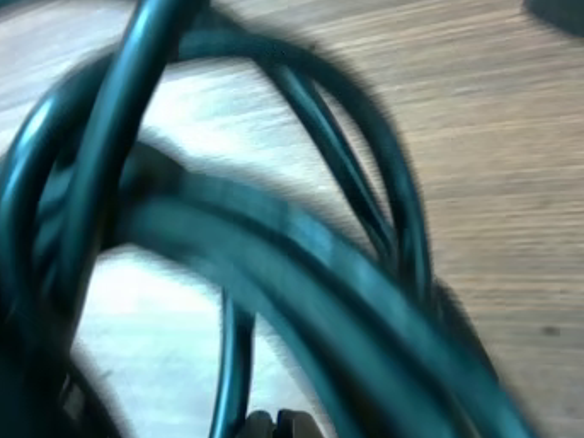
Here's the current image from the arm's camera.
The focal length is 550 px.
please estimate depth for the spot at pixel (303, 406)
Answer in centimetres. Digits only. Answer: 28
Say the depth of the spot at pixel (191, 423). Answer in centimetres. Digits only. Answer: 31
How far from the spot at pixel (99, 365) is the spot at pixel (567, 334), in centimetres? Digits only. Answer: 26
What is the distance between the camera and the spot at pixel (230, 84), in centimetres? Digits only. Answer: 32
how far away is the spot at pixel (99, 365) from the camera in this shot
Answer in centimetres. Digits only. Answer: 34
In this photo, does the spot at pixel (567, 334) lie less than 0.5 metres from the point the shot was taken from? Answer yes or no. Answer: yes
